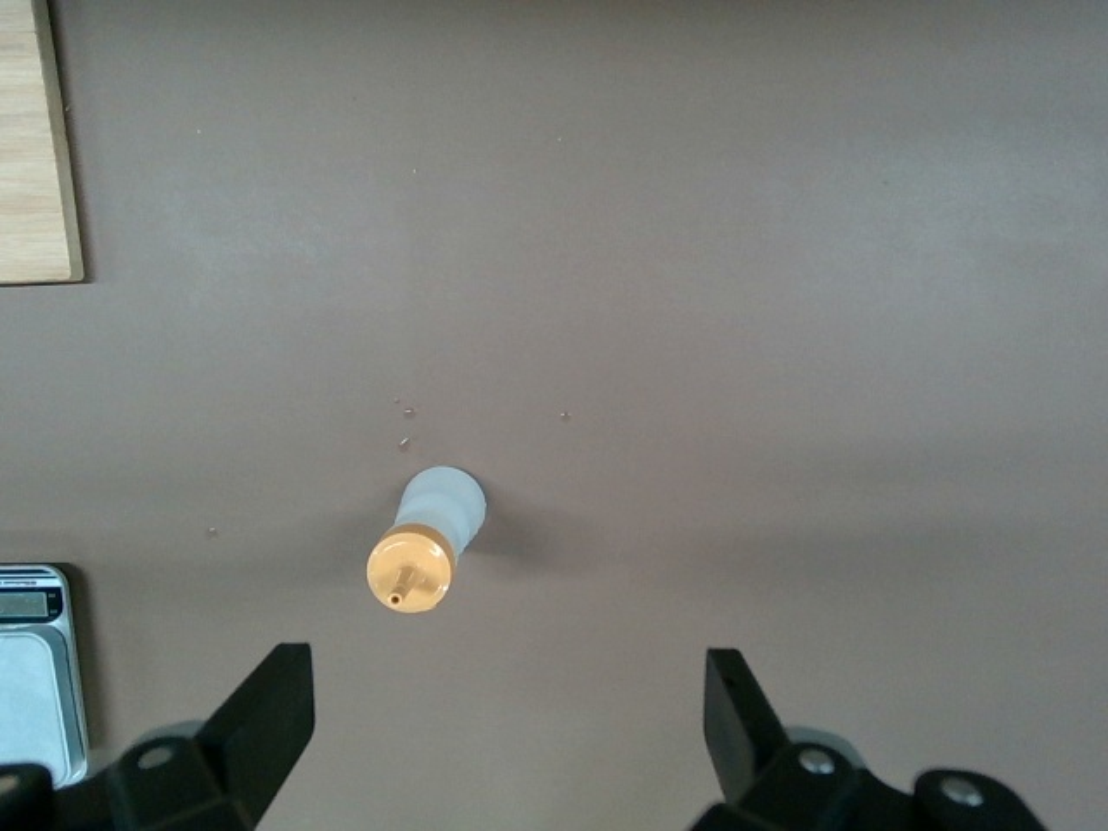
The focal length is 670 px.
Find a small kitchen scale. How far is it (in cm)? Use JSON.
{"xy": [44, 731], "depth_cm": 57.3}
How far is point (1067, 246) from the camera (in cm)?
53.8
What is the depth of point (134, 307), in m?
0.556
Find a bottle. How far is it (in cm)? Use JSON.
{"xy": [412, 561], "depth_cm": 41.0}
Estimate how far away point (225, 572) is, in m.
0.588
